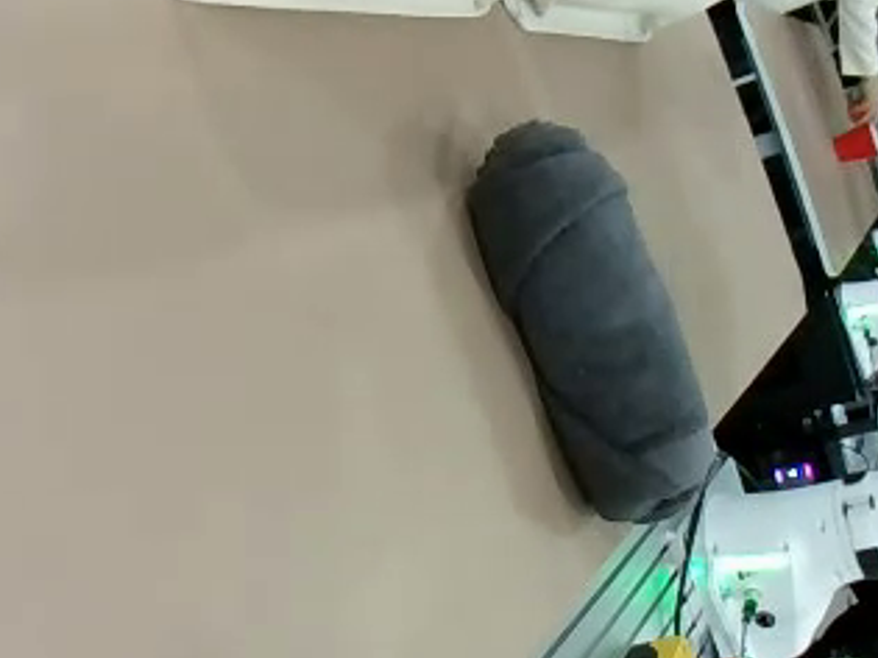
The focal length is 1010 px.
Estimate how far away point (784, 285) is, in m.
1.06
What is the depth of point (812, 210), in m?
1.93
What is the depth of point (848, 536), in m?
0.98
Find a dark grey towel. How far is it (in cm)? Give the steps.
Position in the image: (572, 274)
Opposite edges: (526, 348), (663, 293)
Span in pixels = √((663 − 526)² + (348 − 293)²) = 148 px
Actual span ≈ 7.5 cm
Depth = focal length × actual span ÷ span in pixels = 1010 × 7.5 ÷ 148 = 51.2 cm
